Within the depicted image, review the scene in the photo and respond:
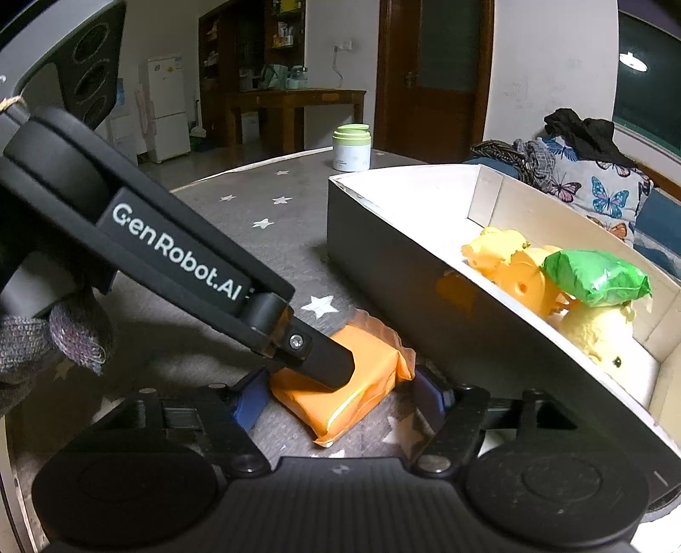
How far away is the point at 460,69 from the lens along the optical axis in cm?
142.2

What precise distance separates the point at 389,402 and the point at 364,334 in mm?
35

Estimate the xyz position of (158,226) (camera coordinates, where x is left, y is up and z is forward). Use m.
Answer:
(0.047, 0.018, 0.069)

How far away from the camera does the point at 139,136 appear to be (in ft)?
9.86

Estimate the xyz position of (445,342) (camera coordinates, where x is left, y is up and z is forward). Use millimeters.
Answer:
(-55, -23, 160)

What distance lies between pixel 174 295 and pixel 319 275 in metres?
0.17

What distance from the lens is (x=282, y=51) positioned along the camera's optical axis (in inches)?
87.79

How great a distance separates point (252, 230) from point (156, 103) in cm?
381.6

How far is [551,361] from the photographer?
0.334ft

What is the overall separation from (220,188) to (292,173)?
112 mm

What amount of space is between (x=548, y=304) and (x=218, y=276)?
0.18 meters

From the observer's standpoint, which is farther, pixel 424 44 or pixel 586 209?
pixel 424 44

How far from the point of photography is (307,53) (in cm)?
196.4

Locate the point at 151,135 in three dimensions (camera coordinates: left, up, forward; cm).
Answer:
(233.5, 198.3, 296.1)

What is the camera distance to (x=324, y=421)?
119mm

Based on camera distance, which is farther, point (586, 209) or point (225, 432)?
point (586, 209)

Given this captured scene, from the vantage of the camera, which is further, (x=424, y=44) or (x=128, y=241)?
(x=424, y=44)

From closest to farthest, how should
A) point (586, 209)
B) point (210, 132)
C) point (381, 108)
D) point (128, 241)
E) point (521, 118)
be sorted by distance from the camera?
point (128, 241)
point (586, 209)
point (521, 118)
point (381, 108)
point (210, 132)

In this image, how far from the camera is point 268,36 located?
2213mm

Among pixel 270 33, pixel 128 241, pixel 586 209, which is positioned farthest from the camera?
pixel 270 33

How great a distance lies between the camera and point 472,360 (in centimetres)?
14.5

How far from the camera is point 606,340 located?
0.12 metres

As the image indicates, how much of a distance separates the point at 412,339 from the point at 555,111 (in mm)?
1783
